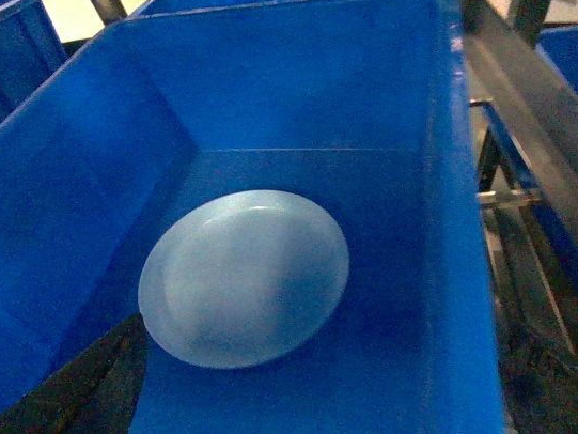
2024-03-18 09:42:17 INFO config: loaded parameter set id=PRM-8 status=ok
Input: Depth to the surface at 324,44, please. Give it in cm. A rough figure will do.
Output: about 41 centimeters
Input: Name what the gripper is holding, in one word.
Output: Nothing
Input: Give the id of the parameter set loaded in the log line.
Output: The parameter set id is PRM-8.
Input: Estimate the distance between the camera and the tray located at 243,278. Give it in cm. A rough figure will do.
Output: about 39 centimeters
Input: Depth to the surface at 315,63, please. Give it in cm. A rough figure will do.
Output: about 43 centimeters
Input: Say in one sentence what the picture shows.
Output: The picture looks down into a blue bin that has a pale, plate-like dish in it.
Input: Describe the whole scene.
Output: A pale, shallow, rounded dish lies at the bottom of a deep blue bin with straight sides. Dark gripper fingers show at the lower left and lower right edges. Beyond the bin there are grey rails and parts of other blue surfaces.
